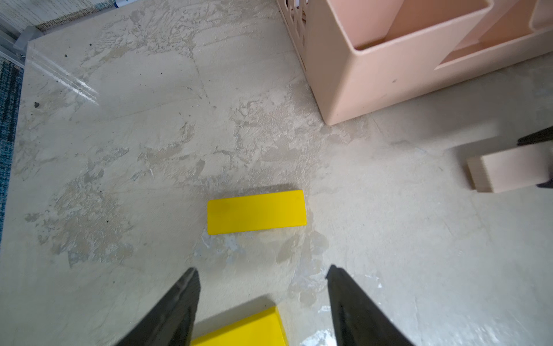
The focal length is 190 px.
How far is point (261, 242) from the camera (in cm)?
18.5
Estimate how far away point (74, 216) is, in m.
0.218
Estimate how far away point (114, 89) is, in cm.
26.1
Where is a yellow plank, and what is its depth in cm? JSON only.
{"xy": [269, 210], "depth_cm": 17.4}
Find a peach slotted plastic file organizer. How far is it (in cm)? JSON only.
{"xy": [381, 52], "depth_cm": 11.5}
